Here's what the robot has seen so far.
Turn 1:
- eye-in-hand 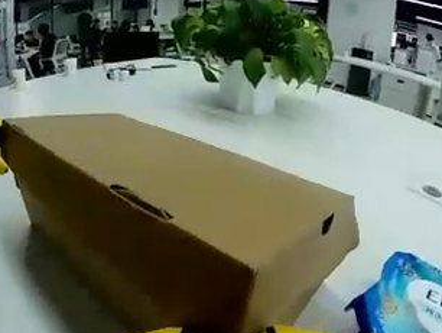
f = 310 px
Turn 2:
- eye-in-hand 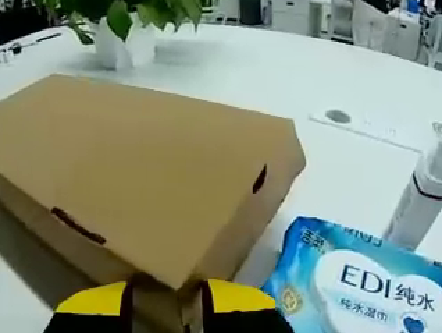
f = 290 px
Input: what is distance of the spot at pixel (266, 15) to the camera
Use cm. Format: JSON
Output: {"answer_cm": 431.8}
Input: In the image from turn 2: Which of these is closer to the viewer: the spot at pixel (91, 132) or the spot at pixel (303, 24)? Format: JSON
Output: {"answer": "spot at pixel (91, 132)"}
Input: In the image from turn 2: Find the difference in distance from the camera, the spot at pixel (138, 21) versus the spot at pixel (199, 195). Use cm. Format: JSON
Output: {"answer_cm": 36.5}
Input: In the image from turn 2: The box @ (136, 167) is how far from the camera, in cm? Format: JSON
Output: {"answer_cm": 15.8}
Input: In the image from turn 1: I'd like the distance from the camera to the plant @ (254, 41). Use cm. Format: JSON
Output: {"answer_cm": 59.5}
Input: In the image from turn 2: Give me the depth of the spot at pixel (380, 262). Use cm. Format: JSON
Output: {"answer_cm": 17.2}
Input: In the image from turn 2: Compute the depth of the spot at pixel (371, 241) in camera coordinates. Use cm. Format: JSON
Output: {"answer_cm": 18.7}
